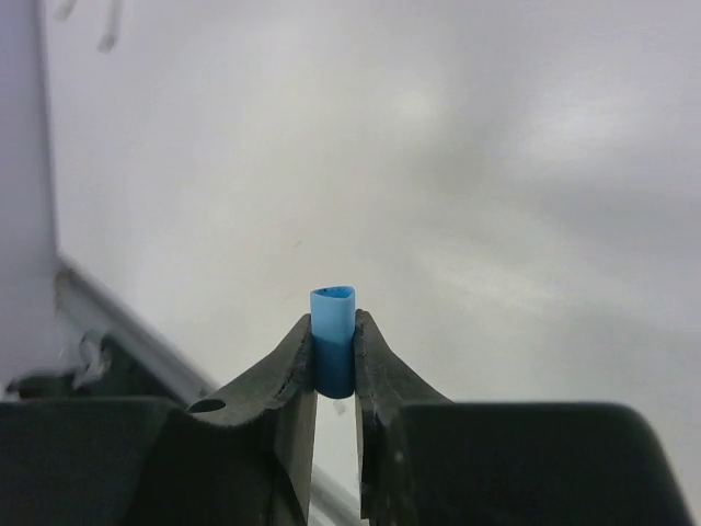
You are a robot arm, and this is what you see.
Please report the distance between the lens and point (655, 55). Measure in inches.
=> Maybe 6.8 in.
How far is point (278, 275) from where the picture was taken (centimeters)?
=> 34.7 cm from the camera.
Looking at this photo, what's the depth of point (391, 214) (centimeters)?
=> Its depth is about 26.8 cm.
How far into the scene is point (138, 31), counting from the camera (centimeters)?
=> It's roughly 43.2 cm from the lens.
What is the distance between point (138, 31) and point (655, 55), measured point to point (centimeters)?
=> About 45.3 cm apart.
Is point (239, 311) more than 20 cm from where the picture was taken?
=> yes
